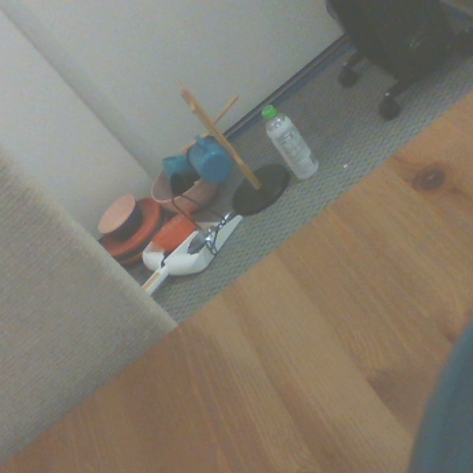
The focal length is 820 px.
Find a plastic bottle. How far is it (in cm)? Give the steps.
Location: (291, 145)
Opposite edges: (266, 108), (311, 176)
Span in the image = √((311 − 266)² + (176 − 108)²) = 82 px
True span ≈ 22.1 cm
Depth = focal length × true span ÷ span in the image = 820 × 22.1 ÷ 82 = 221.0 cm
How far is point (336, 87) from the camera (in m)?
2.475
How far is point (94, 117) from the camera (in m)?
2.461
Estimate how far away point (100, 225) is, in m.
2.568
